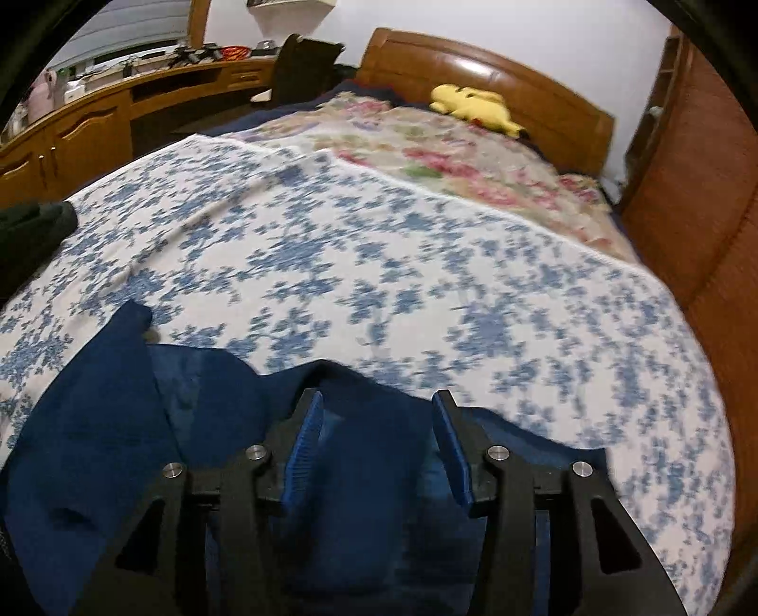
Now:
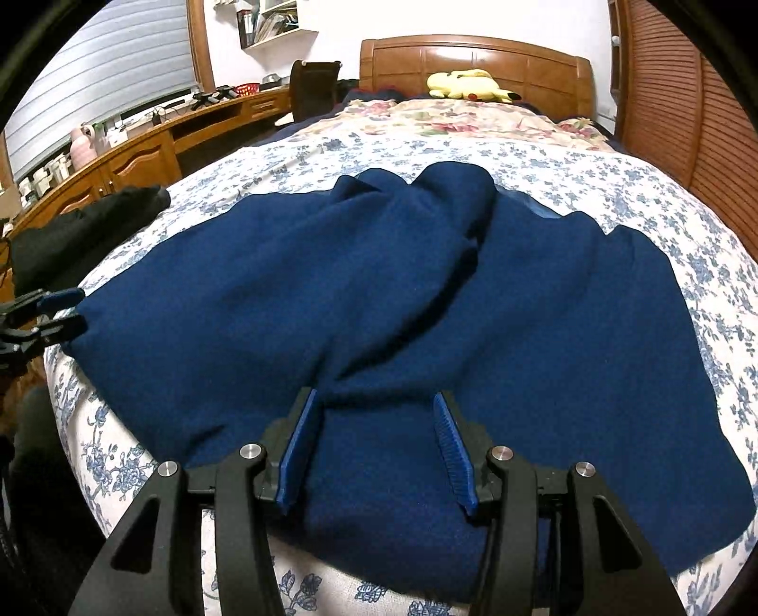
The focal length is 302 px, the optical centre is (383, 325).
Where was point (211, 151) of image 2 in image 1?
[172, 119]
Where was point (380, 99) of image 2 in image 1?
[373, 97]
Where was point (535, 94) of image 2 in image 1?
[545, 137]
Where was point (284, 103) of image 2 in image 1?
[270, 76]
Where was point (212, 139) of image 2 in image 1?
[177, 105]
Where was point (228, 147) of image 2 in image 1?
[192, 117]
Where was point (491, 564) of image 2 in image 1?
on the gripper
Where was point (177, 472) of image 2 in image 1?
on the gripper
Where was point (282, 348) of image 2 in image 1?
out of view
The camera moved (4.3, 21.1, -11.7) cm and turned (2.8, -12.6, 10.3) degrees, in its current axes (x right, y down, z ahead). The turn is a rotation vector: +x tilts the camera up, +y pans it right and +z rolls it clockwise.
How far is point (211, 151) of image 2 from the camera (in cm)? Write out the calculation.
Same point in image 1: (172, 119)
Lens distortion: too large to triangulate
Depth ≈ 118.5 cm
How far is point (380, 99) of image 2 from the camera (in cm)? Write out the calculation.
Same point in image 1: (373, 97)
Lens distortion: too large to triangulate
Depth ≈ 129.1 cm
